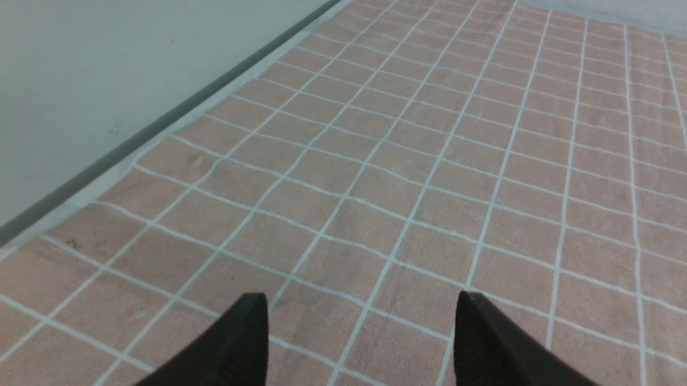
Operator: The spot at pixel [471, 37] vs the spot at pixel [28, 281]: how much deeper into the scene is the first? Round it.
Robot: By about 28 cm.
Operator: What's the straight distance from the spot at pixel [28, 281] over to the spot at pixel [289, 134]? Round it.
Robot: Around 19 cm, point to point.
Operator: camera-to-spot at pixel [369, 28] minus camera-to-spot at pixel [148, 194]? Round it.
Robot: 22 cm behind.
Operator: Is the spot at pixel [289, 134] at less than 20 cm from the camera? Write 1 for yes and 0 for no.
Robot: 0
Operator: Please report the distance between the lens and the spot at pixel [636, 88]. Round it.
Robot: Its depth is about 47 cm.
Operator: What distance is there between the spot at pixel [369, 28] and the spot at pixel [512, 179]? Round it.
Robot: 26 cm or so.
